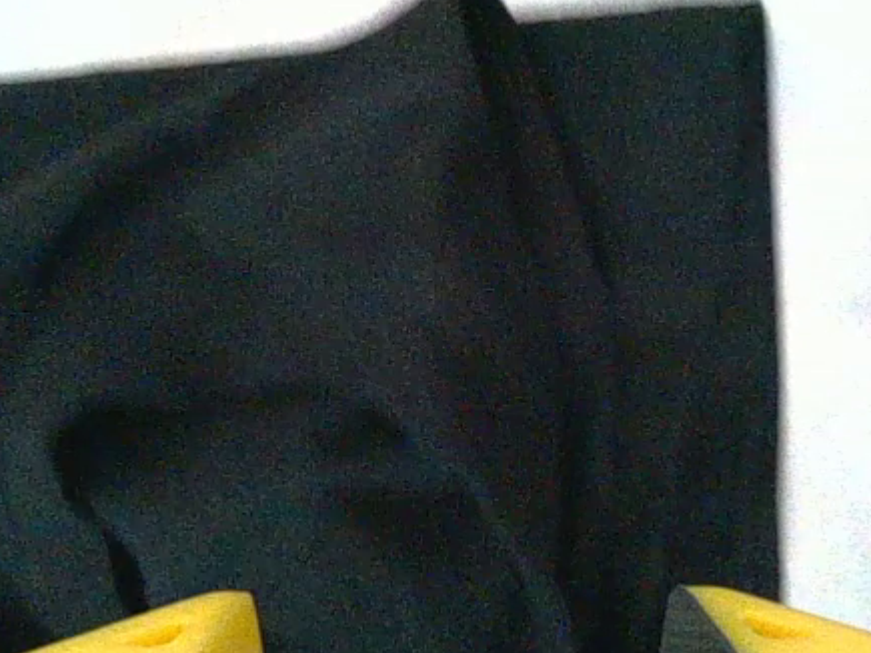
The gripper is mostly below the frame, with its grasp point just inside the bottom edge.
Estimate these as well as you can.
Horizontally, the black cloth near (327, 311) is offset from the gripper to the left.
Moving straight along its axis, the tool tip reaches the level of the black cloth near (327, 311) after 79 millimeters.
